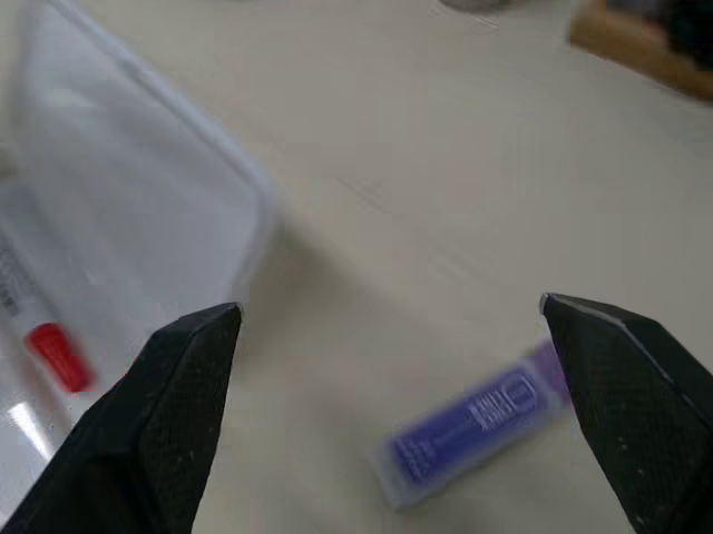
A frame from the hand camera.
Of the point at (x=564, y=30) and the point at (x=176, y=381), nearest the camera position is the point at (x=176, y=381).
Seen from the camera, the point at (x=95, y=317) lies at a depth of 20 centimeters.
Of the two, the point at (x=352, y=457) and the point at (x=640, y=429), the one nearest the camera is the point at (x=640, y=429).
In this image, the depth of the point at (x=147, y=434) is roughly 6 centimeters.
The camera is separated from the point at (x=647, y=397) by 7 centimeters.
The estimated distance from the point at (x=147, y=434) to the point at (x=352, y=457) is 13 centimeters.
